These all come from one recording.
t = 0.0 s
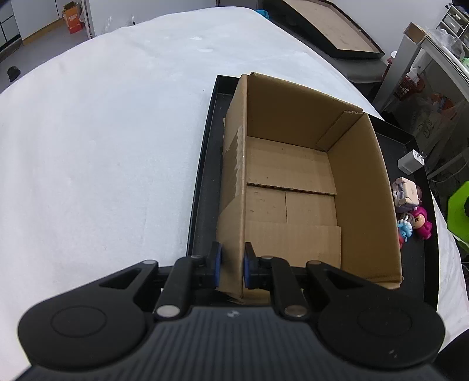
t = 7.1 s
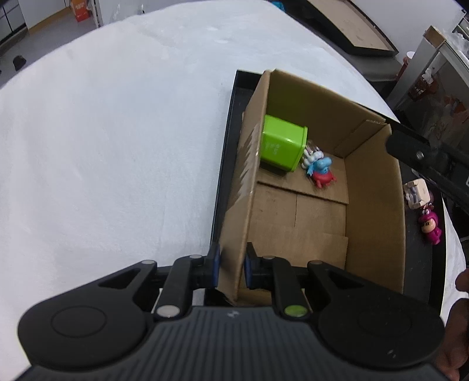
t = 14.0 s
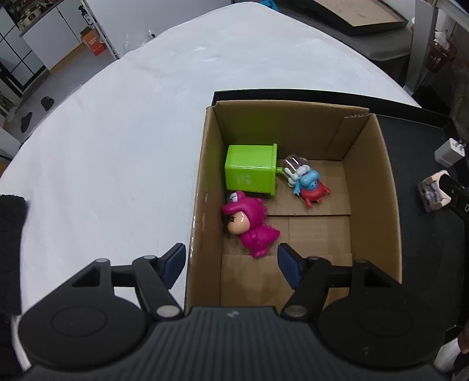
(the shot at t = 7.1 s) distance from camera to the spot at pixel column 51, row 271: 18.0 centimeters.
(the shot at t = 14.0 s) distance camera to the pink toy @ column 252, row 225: 19.9 centimeters.
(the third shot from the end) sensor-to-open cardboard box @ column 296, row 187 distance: 23.9 centimeters.
